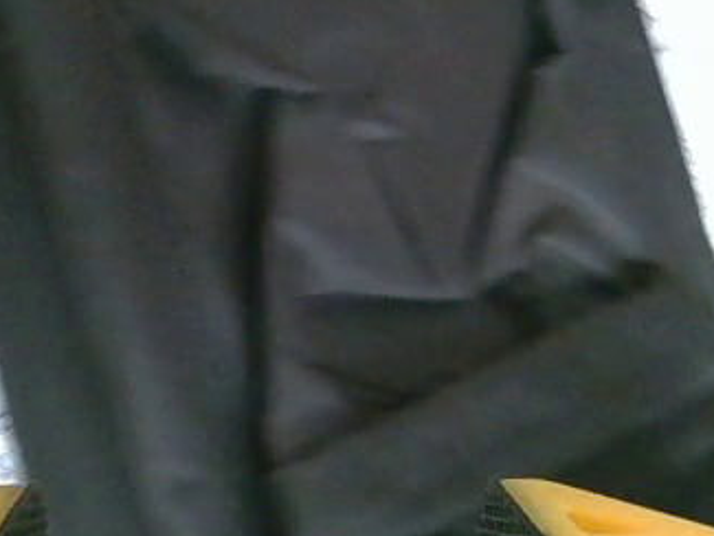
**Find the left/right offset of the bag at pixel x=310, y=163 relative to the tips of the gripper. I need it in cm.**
Right: 1.6 cm.

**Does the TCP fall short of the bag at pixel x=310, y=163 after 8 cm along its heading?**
Yes.

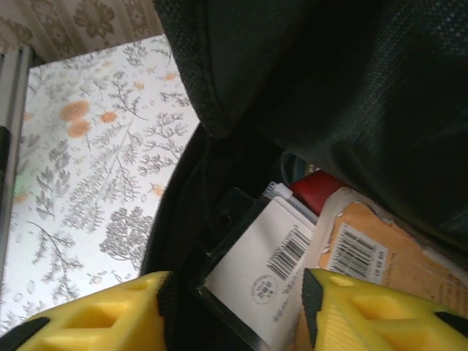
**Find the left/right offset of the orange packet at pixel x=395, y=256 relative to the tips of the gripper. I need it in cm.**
Right: 8.9 cm.

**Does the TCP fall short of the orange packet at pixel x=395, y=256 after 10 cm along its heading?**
No.

